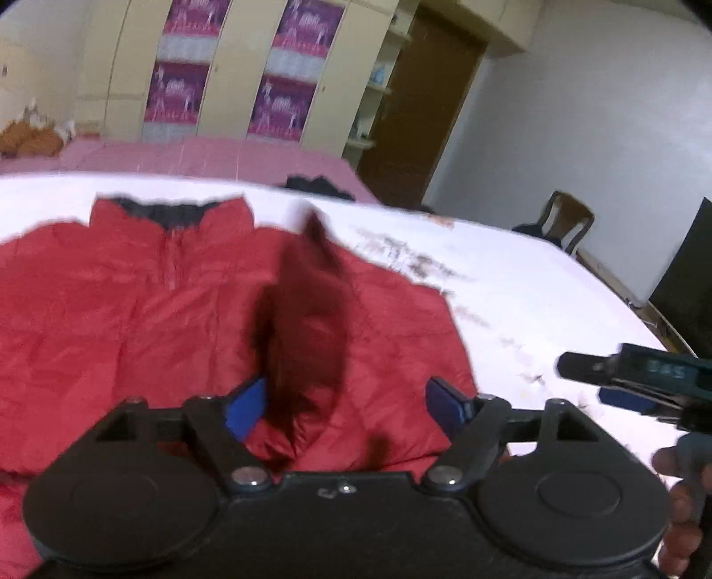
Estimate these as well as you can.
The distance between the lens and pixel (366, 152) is 2.81 metres.
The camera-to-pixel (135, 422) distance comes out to 0.08 metres.
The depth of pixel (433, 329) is 0.29 metres.
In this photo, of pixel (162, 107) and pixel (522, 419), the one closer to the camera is pixel (522, 419).
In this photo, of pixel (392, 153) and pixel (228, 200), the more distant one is pixel (392, 153).
